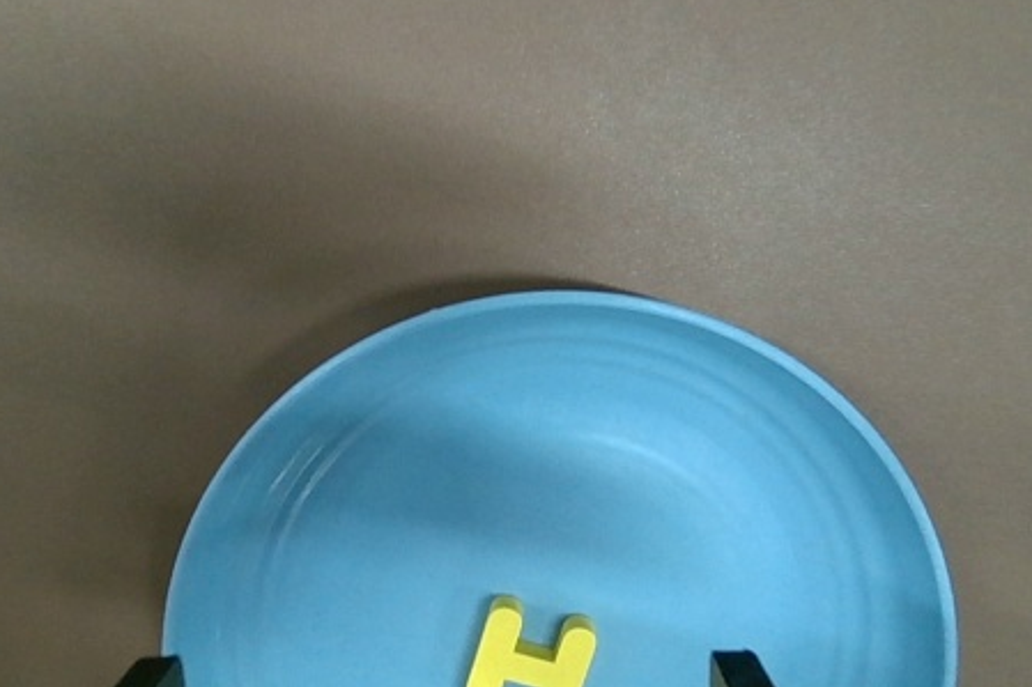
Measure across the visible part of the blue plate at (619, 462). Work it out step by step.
Physical size ≈ 18.9 cm
Edge pixels: (171, 590), (950, 590)
Apparent size = 950 - 171 = 779 px
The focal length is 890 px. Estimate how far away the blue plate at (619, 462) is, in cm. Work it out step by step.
Distance = focal length × physical size / apparent size = 890 × 18.9 / 779 = 21.6 cm
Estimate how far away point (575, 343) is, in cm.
21.9
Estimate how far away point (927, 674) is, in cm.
22.2
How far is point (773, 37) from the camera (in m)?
0.217
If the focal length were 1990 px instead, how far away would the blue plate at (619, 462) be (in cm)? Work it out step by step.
Distance = focal length × physical size / apparent size = 1990 × 18.9 / 779 = 48.3 cm
